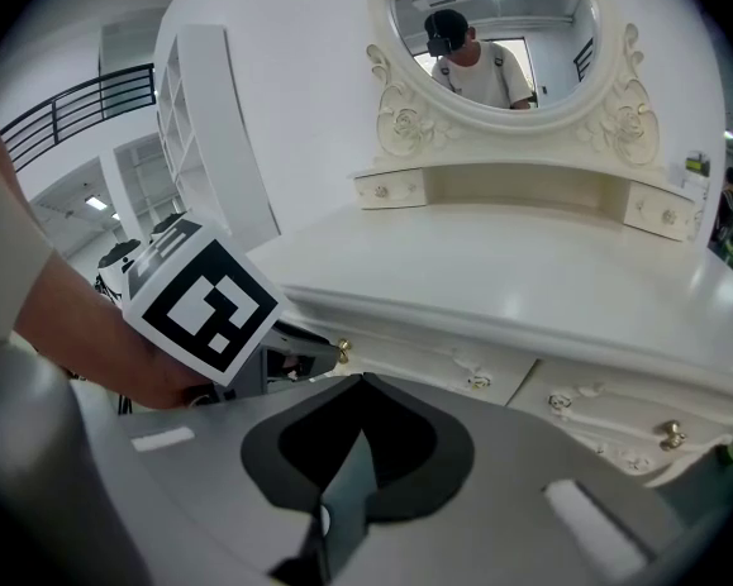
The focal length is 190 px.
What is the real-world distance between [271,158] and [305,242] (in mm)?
689

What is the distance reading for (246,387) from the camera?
10.6 centimetres

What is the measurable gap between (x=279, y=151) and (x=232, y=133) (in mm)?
313

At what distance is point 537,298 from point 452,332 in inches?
2.76

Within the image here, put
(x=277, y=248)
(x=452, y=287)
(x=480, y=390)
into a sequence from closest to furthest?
(x=452, y=287) < (x=480, y=390) < (x=277, y=248)

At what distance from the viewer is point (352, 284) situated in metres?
0.180

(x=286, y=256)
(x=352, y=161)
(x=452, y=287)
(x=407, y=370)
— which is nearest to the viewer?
(x=452, y=287)

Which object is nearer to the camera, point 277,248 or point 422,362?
point 422,362

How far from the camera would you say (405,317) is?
0.143m

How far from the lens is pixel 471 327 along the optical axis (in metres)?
0.118

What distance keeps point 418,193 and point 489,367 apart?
1.095 ft

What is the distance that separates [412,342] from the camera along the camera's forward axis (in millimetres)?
173

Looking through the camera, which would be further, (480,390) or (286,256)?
(286,256)

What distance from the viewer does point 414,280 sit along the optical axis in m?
0.164

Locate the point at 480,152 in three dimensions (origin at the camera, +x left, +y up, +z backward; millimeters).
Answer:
(-241, 294, -308)

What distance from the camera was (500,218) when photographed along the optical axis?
0.800 ft

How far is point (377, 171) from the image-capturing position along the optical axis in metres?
0.350

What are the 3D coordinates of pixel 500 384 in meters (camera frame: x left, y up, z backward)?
(-0.126, -0.088, -0.151)

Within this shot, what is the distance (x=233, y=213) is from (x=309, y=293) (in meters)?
0.883

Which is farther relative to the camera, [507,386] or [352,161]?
[352,161]

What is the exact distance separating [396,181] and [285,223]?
741 millimetres

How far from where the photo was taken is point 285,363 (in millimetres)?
145

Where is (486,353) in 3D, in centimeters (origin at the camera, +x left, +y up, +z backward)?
(-10.0, -5.2, -14.1)
